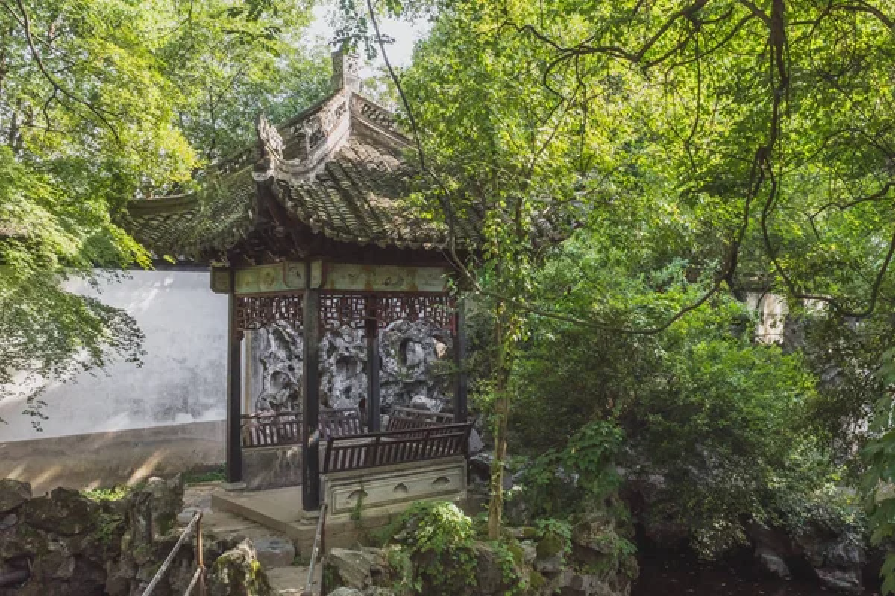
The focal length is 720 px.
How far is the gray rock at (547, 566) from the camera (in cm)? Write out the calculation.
Edge pixels: (533, 566), (565, 562)
Actual span ≈ 25.9 cm
Span in the image = √((565 - 533)² + (566 - 562)²) = 32 px
Distance = focal length · actual span / span in the image = 720 · 25.9 / 32 = 582.8 cm
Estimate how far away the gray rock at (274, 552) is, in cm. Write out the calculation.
Edge pixels: (255, 552), (295, 552)
Actual span ≈ 33.5 cm
Span in the image = 295 - 255 = 40 px
Distance = focal length · actual span / span in the image = 720 · 33.5 / 40 = 603.0 cm
